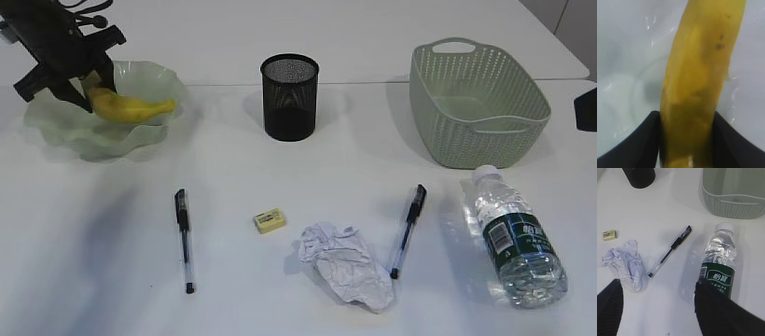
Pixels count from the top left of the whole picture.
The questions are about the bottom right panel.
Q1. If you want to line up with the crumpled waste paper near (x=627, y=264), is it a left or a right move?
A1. left

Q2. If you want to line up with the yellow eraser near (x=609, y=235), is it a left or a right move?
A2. left

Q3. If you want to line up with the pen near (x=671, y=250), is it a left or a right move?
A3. right

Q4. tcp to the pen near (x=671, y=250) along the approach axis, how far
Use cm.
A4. approx. 26.0 cm

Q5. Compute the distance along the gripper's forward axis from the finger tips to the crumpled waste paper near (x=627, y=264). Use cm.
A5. approx. 21.7 cm

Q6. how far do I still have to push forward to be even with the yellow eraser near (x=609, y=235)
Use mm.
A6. approx. 327 mm

